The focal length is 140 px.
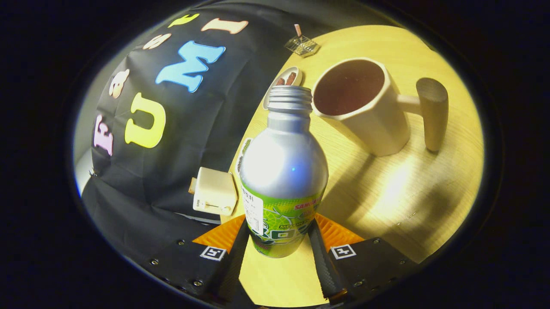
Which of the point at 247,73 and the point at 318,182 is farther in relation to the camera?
the point at 247,73

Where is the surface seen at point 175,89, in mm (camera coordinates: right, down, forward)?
(-533, -417, 484)

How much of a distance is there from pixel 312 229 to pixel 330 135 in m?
0.19

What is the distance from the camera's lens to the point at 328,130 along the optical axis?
0.839 feet

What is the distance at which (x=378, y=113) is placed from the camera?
79mm

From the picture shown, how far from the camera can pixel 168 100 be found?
488 millimetres

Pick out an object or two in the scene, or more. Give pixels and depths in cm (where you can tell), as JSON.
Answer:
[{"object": "wooden table", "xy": [386, 193], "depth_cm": 13.6}, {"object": "small white dish", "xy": [287, 80], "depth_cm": 46.4}, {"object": "clear glass coaster-like square", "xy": [303, 45]}, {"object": "cream cup", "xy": [363, 105]}, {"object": "cream cube-shaped block", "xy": [215, 191], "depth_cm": 39.1}, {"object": "thick wooden handle", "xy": [432, 112]}]

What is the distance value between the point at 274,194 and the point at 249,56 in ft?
2.73

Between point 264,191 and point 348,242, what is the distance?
82 mm

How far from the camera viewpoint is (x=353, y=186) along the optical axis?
17.6 centimetres

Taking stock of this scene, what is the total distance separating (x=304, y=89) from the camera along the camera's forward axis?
0.07m

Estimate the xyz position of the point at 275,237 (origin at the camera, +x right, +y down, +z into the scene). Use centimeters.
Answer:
(-0.3, 7.5, 10.2)

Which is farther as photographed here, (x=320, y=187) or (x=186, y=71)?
(x=186, y=71)

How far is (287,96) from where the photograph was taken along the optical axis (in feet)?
0.24

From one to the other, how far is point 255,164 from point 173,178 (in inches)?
31.58

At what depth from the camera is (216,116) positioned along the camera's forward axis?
0.62 metres

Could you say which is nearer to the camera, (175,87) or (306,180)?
(306,180)

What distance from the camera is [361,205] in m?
0.16
